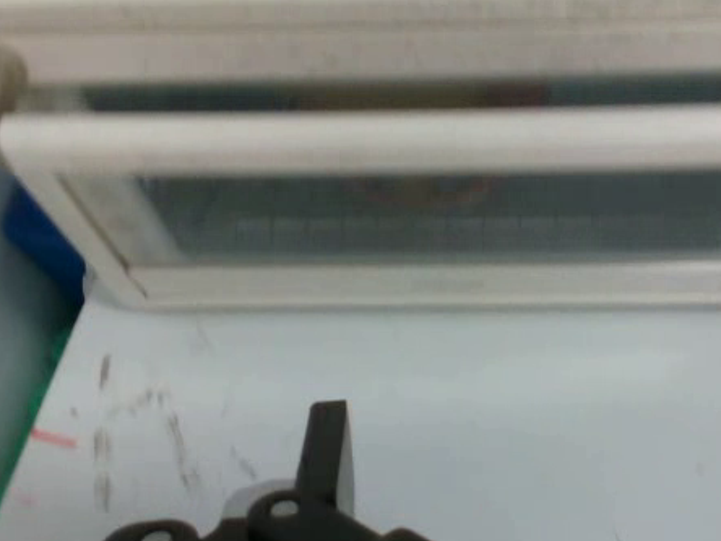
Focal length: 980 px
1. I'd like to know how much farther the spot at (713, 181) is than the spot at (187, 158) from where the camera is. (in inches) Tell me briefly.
By about 3.3 inches.
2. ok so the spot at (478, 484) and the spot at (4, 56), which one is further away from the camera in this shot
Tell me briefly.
That's the spot at (478, 484).
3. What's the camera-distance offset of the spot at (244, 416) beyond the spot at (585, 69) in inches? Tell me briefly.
by 9.6 inches
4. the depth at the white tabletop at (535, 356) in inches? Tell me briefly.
Maybe 25.8 inches.
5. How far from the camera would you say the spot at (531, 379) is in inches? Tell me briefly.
Looks like 25.5 inches.
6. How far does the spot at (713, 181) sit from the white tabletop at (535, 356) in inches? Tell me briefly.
That's roughly 7.5 inches.
